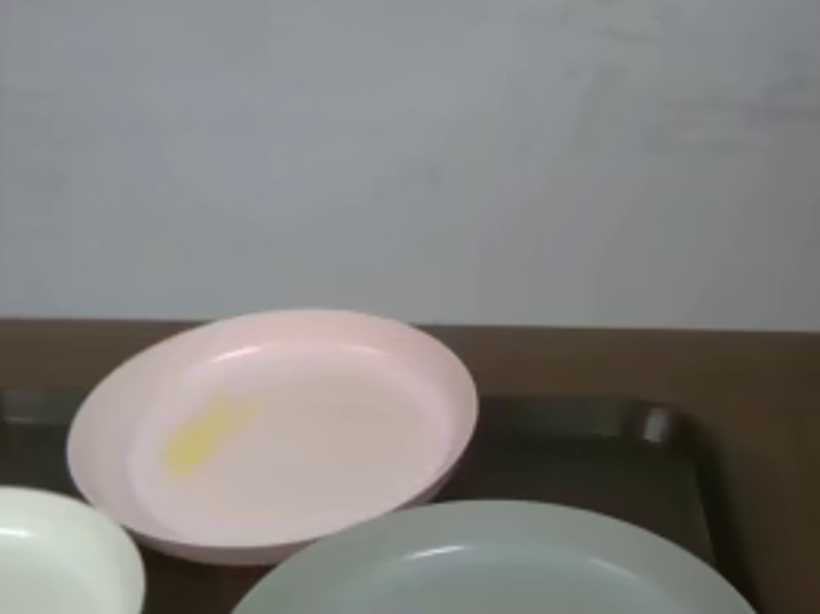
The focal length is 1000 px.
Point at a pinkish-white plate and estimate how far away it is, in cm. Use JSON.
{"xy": [274, 428], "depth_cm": 49.4}
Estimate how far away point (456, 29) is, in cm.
55.5
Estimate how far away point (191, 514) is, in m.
0.44
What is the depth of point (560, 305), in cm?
62.4
